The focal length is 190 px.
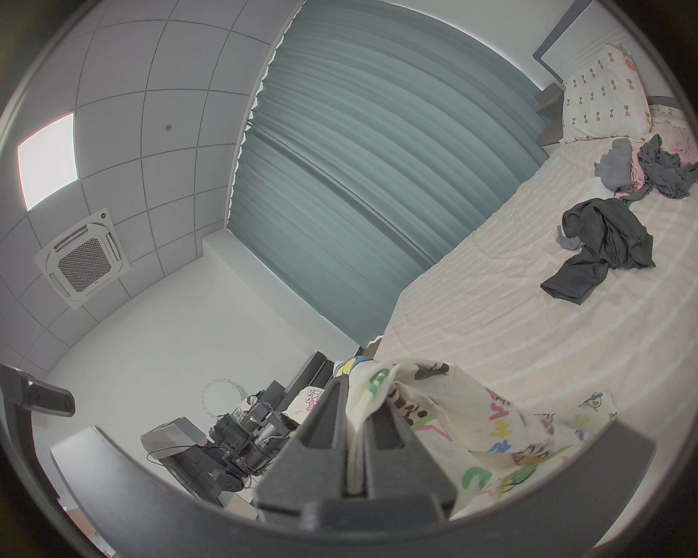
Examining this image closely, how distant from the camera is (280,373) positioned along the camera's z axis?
2231mm

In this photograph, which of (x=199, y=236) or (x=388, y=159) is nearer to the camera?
(x=388, y=159)

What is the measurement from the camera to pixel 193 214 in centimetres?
196.9

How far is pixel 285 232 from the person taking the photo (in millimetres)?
2201

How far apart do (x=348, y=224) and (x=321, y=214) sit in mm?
312

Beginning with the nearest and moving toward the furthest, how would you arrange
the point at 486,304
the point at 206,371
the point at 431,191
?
the point at 486,304, the point at 431,191, the point at 206,371

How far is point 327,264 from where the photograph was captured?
217.0 centimetres

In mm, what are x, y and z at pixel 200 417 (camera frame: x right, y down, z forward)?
(-1676, 1561, 1471)

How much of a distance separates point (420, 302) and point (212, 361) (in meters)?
2.440

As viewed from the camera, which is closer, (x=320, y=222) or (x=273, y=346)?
(x=320, y=222)

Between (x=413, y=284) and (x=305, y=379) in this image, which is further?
(x=305, y=379)

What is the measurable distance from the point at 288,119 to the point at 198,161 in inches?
43.37

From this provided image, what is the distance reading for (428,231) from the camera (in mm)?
1503

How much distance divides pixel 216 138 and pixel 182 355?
2575 millimetres

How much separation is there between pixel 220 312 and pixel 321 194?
6.781ft

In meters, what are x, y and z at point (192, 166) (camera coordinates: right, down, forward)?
(-1.713, -1.242, 1.493)

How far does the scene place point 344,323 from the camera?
2.574 metres

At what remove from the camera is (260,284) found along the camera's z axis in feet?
8.223

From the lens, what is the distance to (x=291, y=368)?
7.671 ft

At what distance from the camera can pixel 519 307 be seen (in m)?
0.425

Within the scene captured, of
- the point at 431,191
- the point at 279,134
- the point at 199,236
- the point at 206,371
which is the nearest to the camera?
the point at 431,191

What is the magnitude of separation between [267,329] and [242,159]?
2296mm

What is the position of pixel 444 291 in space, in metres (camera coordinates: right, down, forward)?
(0.513, 0.066, 0.933)
